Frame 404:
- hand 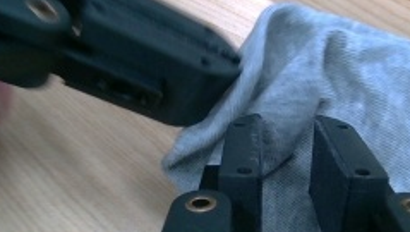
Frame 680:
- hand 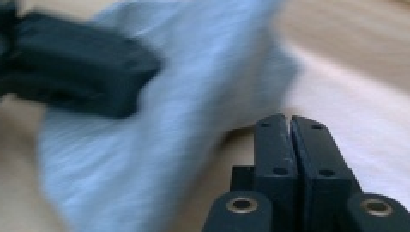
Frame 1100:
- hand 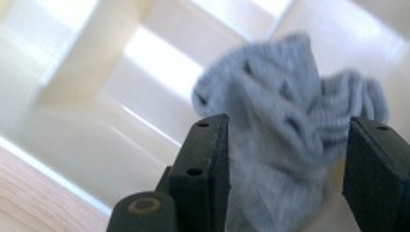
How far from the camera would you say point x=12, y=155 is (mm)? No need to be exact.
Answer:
around 202 mm
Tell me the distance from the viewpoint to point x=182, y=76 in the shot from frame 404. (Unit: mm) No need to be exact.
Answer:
around 94 mm
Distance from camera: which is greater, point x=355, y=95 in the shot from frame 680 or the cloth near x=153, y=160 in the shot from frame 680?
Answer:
point x=355, y=95 in the shot from frame 680
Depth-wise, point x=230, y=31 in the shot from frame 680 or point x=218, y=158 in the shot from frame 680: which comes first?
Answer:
point x=230, y=31 in the shot from frame 680
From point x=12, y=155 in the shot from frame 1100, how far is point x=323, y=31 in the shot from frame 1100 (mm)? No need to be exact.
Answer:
around 166 mm
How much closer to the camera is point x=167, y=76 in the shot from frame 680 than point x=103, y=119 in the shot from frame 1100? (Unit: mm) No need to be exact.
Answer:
76 mm
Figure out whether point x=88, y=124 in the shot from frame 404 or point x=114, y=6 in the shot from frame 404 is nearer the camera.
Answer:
point x=114, y=6 in the shot from frame 404
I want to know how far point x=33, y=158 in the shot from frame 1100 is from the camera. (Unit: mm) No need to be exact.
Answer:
around 114 mm
